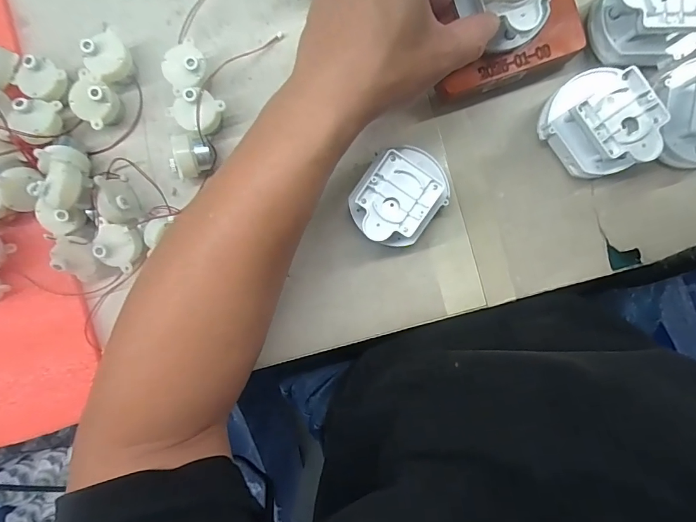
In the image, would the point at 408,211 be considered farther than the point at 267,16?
No

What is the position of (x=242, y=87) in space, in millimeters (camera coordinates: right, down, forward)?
(-82, -135, 316)

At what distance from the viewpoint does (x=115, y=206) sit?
0.982 ft

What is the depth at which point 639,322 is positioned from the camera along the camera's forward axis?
0.447 metres

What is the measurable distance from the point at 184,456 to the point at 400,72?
234 millimetres

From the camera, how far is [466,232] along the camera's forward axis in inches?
12.27

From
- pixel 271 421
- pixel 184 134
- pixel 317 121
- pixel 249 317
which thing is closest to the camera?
pixel 317 121

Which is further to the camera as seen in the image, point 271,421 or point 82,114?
point 271,421

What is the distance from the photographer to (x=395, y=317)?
0.321m

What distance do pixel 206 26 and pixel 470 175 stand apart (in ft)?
0.769

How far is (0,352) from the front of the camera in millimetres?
322

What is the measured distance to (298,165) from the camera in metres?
0.204

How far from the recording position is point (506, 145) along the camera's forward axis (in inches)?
11.99

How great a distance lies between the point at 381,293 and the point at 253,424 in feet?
1.955

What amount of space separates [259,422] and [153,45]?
2.276 ft

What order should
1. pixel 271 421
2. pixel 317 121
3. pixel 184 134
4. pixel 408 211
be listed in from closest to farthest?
pixel 317 121
pixel 408 211
pixel 184 134
pixel 271 421

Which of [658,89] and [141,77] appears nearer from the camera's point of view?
[658,89]

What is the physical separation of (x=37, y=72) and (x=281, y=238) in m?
0.242

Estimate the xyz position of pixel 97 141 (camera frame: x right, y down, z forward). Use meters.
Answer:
(-0.203, -0.097, 0.327)

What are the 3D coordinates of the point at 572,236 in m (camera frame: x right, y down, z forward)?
(0.170, -0.019, 0.307)

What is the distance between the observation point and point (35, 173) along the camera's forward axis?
300mm

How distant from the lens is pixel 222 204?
0.212 m

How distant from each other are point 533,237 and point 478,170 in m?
0.067
